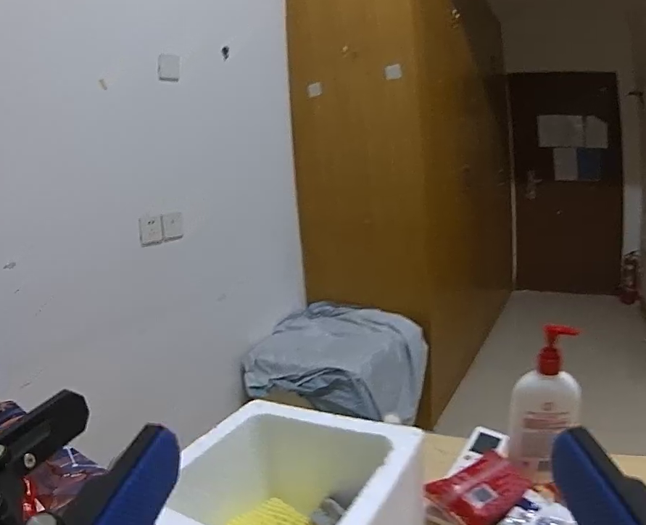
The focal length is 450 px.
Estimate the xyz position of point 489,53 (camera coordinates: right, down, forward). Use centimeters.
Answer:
(123.8, -164.6, 299.4)

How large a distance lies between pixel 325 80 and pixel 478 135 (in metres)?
1.198

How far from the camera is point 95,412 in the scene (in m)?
1.127

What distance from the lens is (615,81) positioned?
10.200ft

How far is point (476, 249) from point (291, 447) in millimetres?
2338

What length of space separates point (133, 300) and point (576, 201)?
3.701 metres

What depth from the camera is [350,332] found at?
1.721 meters

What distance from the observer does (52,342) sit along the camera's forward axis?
3.369ft

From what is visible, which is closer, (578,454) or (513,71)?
(578,454)

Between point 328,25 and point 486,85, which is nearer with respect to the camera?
point 328,25

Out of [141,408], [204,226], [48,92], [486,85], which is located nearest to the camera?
[48,92]

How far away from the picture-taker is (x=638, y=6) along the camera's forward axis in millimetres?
2315

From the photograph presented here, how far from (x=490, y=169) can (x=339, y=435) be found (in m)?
2.895

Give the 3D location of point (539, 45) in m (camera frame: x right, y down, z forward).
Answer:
(1.935, -2.068, 3.415)

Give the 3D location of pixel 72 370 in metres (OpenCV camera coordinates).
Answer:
(-0.706, 0.281, 1.076)

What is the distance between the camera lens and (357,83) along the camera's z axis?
173.9cm

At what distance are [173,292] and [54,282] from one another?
43.7 cm

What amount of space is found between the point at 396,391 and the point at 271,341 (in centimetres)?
52.9

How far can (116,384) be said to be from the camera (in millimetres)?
1202

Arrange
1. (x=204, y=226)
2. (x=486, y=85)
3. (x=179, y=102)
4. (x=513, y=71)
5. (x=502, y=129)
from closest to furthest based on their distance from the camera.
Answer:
1. (x=179, y=102)
2. (x=204, y=226)
3. (x=486, y=85)
4. (x=502, y=129)
5. (x=513, y=71)

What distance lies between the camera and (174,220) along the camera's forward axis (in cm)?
140.3

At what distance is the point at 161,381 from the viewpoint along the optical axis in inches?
53.19
